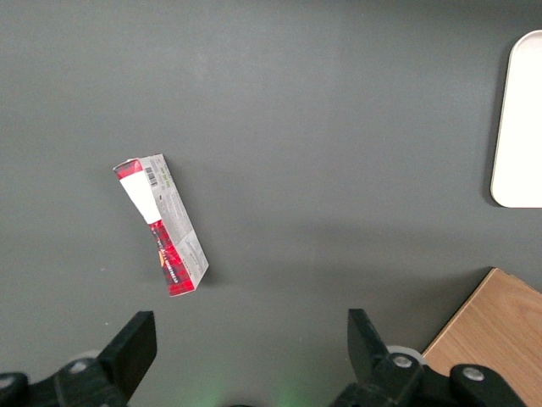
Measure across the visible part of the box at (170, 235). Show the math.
Actual size ≈ 20.7 cm
Edges: (136, 158), (195, 288)
Size in the image = √((195 − 136)² + (288 − 158)²) = 143 px
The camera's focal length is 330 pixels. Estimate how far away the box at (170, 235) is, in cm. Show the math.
Distance = focal length × actual size / size in the image = 330 × 20.7 / 143 = 47.8 cm
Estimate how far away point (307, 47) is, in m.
0.500
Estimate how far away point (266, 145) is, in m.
0.538
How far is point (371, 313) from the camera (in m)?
0.607
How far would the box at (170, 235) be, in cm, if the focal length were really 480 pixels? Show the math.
Distance = focal length × actual size / size in the image = 480 × 20.7 / 143 = 69.5 cm
